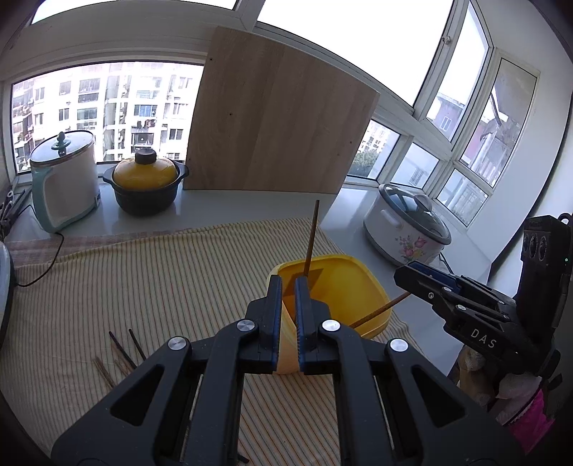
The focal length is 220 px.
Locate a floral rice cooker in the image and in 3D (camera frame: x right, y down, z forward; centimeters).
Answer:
(405,229), at (29.5, 0.7, 49.5)

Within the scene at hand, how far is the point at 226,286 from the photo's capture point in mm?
348

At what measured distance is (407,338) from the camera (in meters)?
0.38

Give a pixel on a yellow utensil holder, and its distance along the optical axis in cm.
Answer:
(337, 287), 30.5 cm

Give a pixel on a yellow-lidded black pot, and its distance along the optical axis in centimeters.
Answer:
[145,183], 35.5 centimeters

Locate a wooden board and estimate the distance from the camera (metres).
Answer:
[279,125], 0.534 metres

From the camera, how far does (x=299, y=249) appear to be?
1.589 ft

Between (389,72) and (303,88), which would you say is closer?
(303,88)

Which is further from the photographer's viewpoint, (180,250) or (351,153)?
(351,153)

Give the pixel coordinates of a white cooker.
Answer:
(64, 179)

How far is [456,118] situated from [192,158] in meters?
1.66

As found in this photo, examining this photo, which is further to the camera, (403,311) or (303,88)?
(303,88)

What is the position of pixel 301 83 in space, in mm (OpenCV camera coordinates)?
(37, -365, 478)

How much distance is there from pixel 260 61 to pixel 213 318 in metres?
0.52

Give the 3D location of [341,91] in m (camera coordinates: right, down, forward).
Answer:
(0.157, -0.392, 0.540)

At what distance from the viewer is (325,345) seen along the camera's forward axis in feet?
0.24

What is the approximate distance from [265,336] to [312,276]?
218mm

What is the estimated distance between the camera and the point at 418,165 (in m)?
1.27

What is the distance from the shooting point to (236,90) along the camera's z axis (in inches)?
16.66

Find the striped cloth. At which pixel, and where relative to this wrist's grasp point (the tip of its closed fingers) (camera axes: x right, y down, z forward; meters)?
(143, 280), offset (-0.228, 0.050, 0.161)

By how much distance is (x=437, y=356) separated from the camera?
0.36 meters

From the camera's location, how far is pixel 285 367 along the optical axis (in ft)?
0.78

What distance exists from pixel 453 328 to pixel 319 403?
0.779 feet
